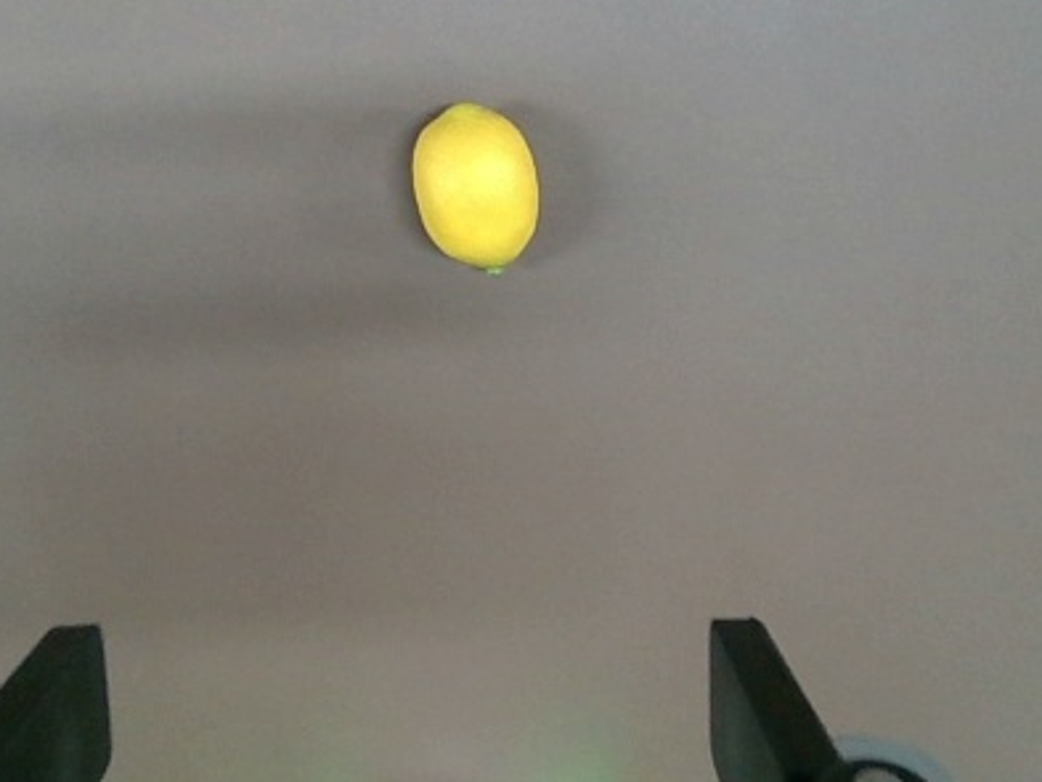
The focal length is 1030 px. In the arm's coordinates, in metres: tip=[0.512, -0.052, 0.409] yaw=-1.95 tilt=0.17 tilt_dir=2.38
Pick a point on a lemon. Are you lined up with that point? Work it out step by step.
Lemon: pixel (475, 170)
Going straight down, the gripper lands at: (494, 185)
Gap right in the image ~ -0.009 m
Gap up in the image ~ 0.007 m
Image right, in the arm's axes = (cos(yaw), sin(yaw)) = (cos(-1.95), sin(-1.95)) = (-0.370, -0.929)
Image up, in the arm's axes = (-sin(yaw), cos(yaw)) = (0.929, -0.370)
Move = gap right * image right + gap up * image up = -0.009 * (-0.370, -0.929) + 0.007 * (0.929, -0.370) = (0.010, 0.006) m
Goal = tip + move = (0.512, -0.052) + (0.010, 0.006) = (0.522, -0.046) m
Length of the move = sqrt(0.010**2 + 0.006**2) = 0.012 m
Lined up (within 0.02 m)? 0.012 < 0.02, so yes
